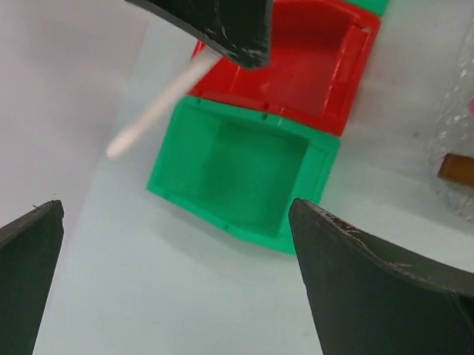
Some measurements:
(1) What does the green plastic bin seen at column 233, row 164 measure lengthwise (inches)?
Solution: I'd guess 7.5 inches.
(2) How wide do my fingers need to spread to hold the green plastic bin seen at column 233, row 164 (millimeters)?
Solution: My estimate is 120 millimeters.
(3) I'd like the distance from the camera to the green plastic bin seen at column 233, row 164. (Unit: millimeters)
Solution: Somewhere near 484 millimeters.
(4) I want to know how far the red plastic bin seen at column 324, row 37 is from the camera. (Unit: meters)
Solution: The camera is 0.423 meters from the red plastic bin seen at column 324, row 37.
